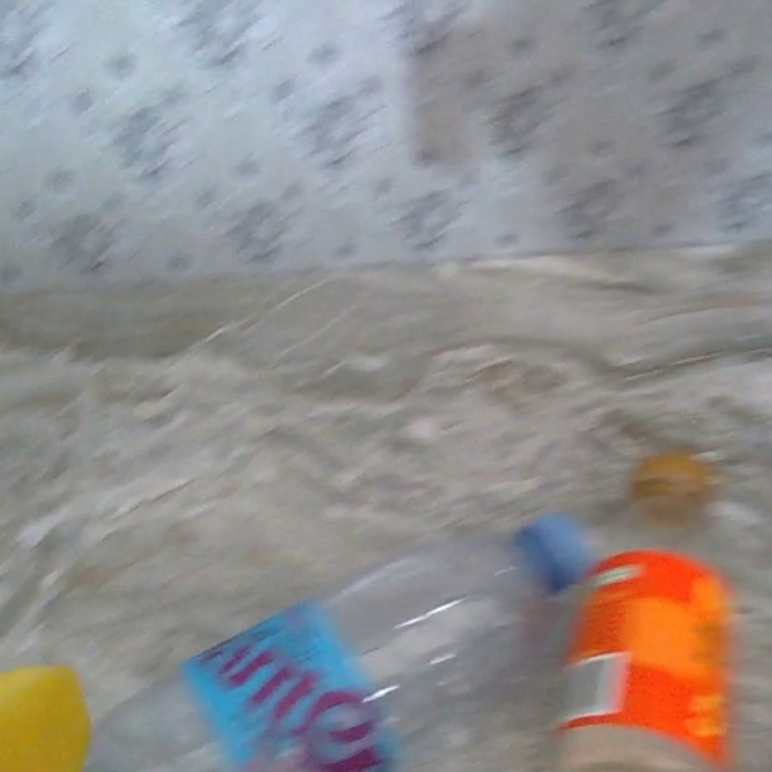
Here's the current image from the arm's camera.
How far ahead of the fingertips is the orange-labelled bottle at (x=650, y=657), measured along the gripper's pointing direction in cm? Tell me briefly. About 12.0cm.
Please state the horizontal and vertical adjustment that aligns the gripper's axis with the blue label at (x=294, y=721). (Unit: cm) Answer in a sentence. Go 4.4cm to the left and 10.2cm down.
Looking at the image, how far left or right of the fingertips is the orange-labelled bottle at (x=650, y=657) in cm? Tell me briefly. Roughly 7.3cm to the right for the orange-labelled bottle at (x=650, y=657).
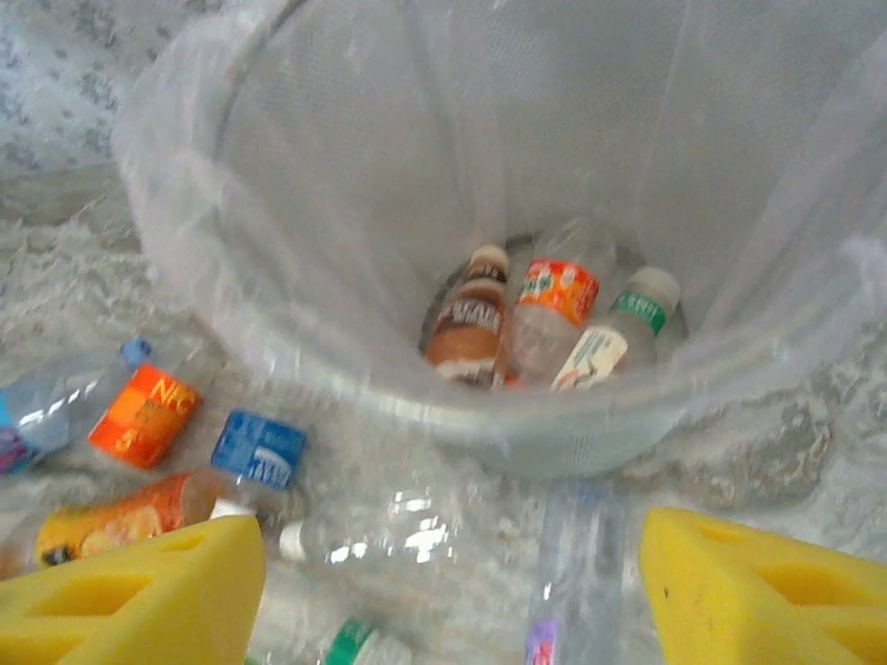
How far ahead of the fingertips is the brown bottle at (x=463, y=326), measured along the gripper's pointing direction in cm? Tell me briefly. About 28.1cm.
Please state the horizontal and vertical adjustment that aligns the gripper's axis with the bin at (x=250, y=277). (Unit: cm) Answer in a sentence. Go 6.8cm to the left and 1.0cm up.
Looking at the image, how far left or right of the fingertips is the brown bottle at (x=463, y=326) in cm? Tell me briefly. Roughly 1.3cm to the right for the brown bottle at (x=463, y=326).
